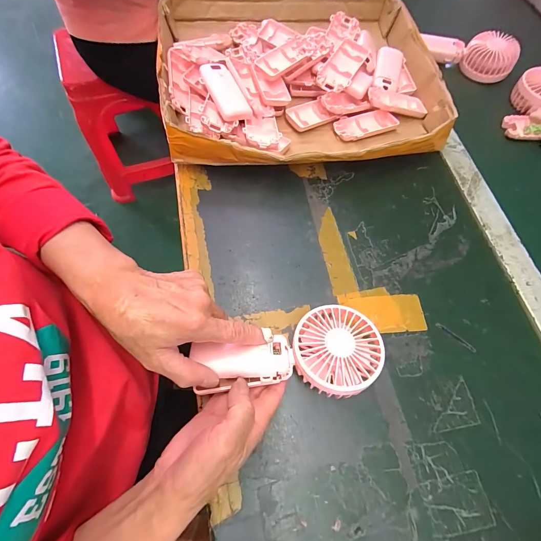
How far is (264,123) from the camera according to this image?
437 millimetres

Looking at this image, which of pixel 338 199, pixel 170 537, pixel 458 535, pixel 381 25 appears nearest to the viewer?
pixel 170 537

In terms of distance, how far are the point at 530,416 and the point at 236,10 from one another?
72.4 centimetres

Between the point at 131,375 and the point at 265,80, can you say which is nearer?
the point at 131,375

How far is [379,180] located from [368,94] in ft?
0.448

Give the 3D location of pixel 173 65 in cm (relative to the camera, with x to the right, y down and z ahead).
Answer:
(-14.0, -30.0, 44.4)

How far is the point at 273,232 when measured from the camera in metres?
0.401

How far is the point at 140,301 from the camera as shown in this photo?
0.254 metres

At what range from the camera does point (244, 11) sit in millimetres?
524

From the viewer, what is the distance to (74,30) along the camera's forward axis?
0.700 metres

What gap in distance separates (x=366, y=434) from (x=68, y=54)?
1.188 meters

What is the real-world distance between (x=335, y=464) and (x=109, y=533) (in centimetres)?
19.5

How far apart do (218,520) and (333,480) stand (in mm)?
110

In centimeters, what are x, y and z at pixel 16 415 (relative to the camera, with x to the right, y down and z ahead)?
(-15.3, 8.7, 19.5)

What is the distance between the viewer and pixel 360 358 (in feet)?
0.957

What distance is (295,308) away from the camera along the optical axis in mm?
362

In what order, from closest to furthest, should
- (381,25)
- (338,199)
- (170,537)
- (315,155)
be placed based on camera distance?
1. (170,537)
2. (315,155)
3. (338,199)
4. (381,25)

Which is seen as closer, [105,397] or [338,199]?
[105,397]

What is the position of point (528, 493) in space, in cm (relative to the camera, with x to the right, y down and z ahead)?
(25.3, 21.8, 29.7)

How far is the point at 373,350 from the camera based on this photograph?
0.297 m

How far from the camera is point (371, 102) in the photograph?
44.9 cm

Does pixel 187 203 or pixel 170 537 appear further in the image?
pixel 187 203

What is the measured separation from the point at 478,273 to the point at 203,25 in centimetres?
59.4
